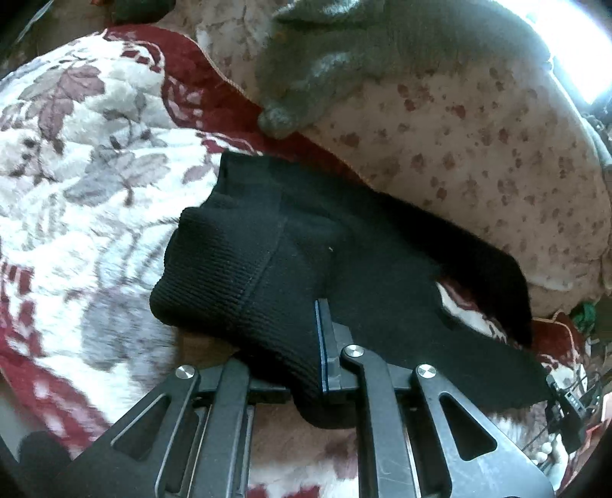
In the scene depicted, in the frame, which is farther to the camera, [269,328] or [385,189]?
[385,189]

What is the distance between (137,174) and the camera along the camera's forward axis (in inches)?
7.72

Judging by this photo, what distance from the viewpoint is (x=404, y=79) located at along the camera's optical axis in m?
0.300

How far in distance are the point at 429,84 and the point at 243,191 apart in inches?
15.17

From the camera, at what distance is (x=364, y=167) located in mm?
359

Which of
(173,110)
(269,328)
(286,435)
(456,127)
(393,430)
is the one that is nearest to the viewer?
(393,430)

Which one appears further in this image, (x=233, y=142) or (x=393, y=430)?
(x=233, y=142)

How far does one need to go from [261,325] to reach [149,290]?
0.362 feet

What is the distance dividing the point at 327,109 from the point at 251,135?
0.127m

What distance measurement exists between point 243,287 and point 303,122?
1.052ft

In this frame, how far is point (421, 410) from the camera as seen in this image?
53 mm

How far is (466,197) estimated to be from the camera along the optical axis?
33.8cm

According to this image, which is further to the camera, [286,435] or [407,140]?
[407,140]

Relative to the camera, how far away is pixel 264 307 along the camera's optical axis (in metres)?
0.084

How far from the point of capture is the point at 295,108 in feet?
1.023

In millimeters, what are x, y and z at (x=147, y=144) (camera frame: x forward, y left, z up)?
(240, 207, 142)

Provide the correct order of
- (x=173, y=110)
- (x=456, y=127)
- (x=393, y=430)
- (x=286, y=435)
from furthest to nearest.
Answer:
(x=456, y=127)
(x=173, y=110)
(x=286, y=435)
(x=393, y=430)

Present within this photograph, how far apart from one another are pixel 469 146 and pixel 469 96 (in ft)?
0.338

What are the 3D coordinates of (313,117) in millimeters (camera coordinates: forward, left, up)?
(325, -17, 208)

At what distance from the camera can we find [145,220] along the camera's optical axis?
0.169m

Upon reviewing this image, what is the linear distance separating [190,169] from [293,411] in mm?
251

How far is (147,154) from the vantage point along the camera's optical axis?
226mm

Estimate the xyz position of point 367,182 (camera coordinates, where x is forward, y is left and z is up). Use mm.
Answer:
(368, -106, 113)
